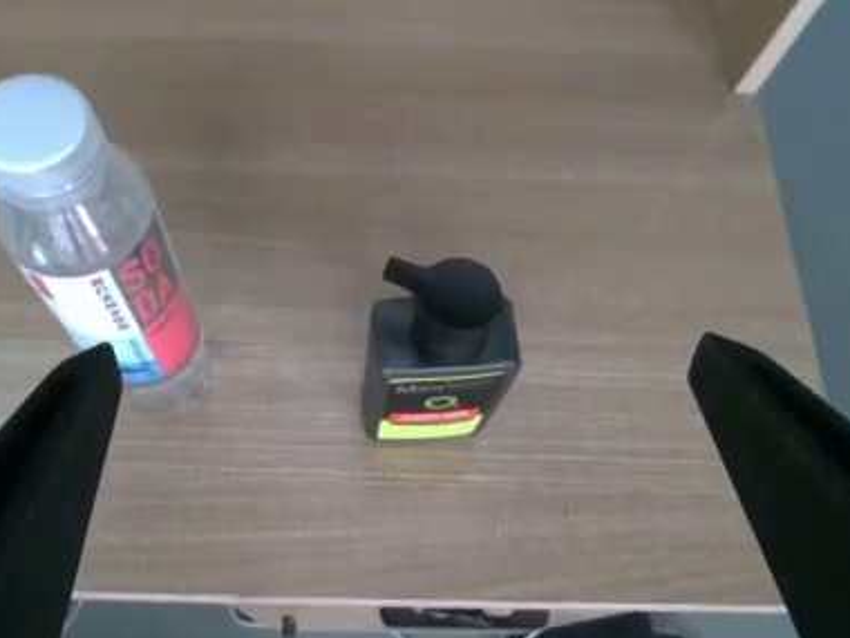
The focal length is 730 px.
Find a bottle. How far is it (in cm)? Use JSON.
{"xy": [74, 220], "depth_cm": 23.9}
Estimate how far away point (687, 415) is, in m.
0.405
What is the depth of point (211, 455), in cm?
38.9
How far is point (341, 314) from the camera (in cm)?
41.6
